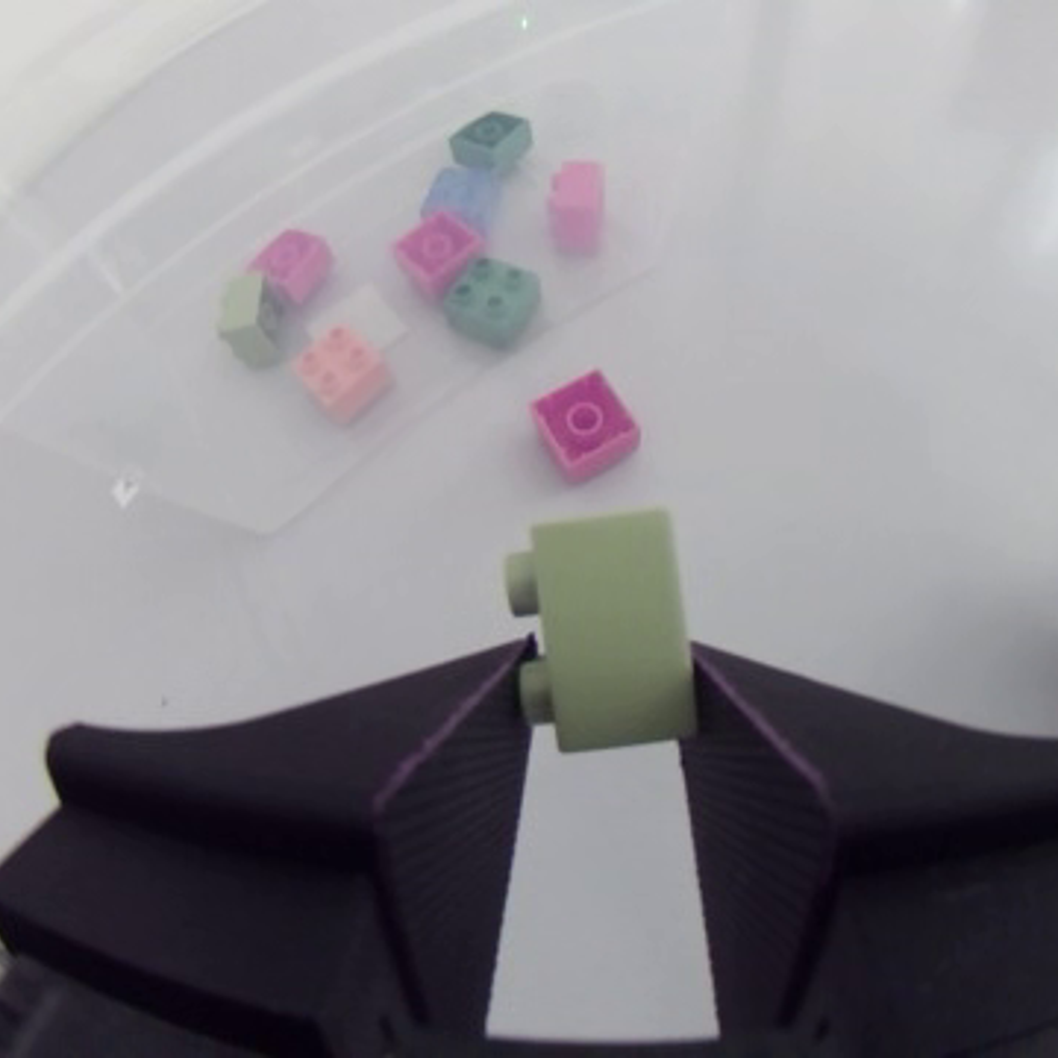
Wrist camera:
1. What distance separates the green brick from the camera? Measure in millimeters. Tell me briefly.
Around 90 millimetres.
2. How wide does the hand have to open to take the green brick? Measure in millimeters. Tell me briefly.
About 20 millimetres across.
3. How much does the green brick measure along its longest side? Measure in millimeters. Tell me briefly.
33 millimetres or so.
